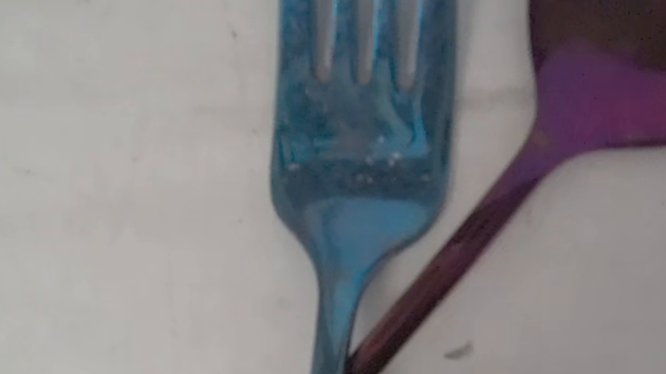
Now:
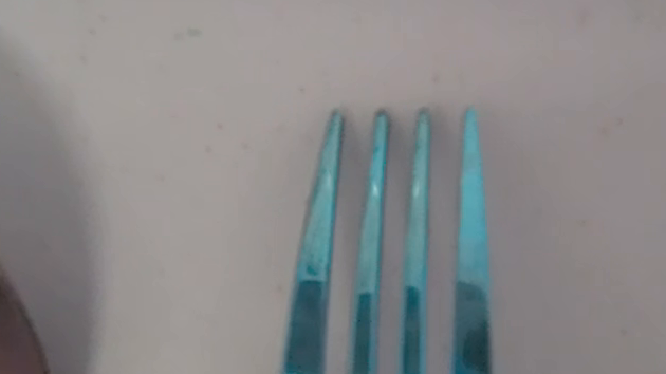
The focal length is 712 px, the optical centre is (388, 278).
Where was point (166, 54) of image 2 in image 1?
out of view
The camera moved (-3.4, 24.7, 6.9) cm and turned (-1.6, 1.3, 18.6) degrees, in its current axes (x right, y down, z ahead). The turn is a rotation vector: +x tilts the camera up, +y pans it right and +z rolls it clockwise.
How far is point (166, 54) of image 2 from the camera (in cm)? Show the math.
In image 1: out of view, so can't triangulate
Depth ≈ 8.5 cm
